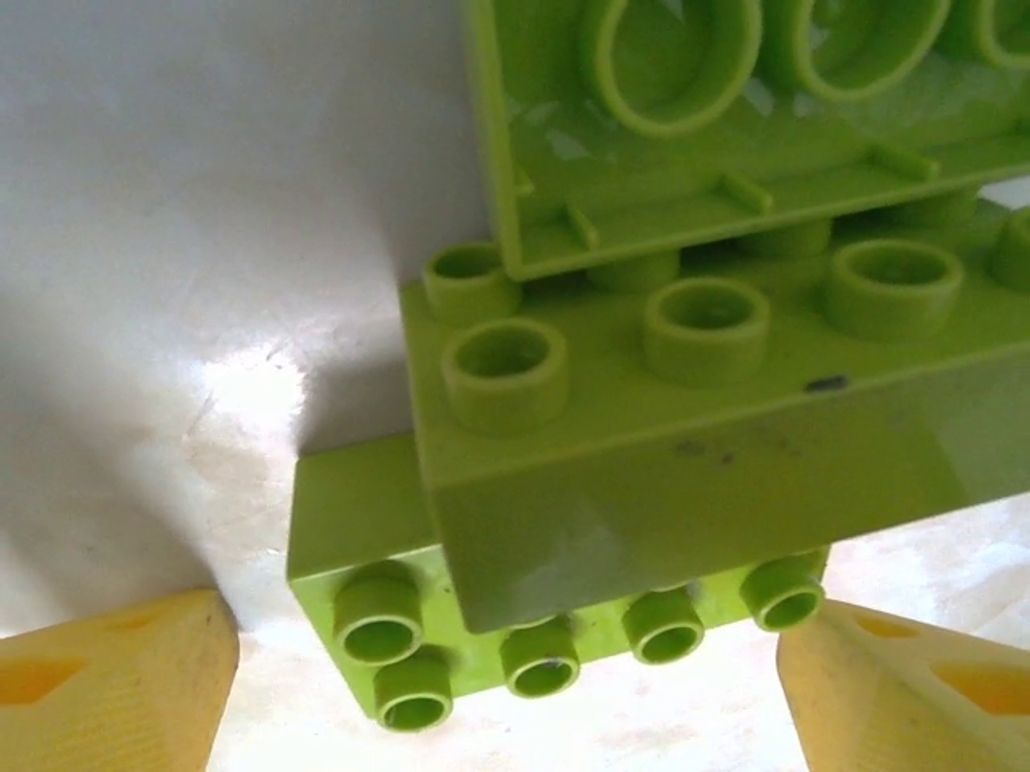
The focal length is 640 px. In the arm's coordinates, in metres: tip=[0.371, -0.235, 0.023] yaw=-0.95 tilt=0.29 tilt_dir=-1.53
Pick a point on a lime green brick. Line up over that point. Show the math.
Lime green brick: pixel (483, 620)
Spot straight below the gripper: (509, 622)
Error right in the picture ≈ -0.009 m
Error up in the picture ≈ 0.036 m
Picture right, in the arm's axes = (cos(yaw), sin(yaw)) = (cos(-0.95), sin(-0.95)) = (0.582, -0.813)
Picture up, in the arm's axes = (-sin(yaw), cos(yaw)) = (0.813, 0.582)
Move = error right · picture right + error up · picture up = -0.009 · (0.582, -0.813) + 0.036 · (0.813, 0.582) = (0.024, 0.028) m
Goal = tip + move = (0.371, -0.235) + (0.024, 0.028) = (0.395, -0.207) m
Distance to move = √(0.024² + 0.028²) = 0.037 m
Lined up before the move (within 0.02 m)? 0.037 ≥ 0.02, so no
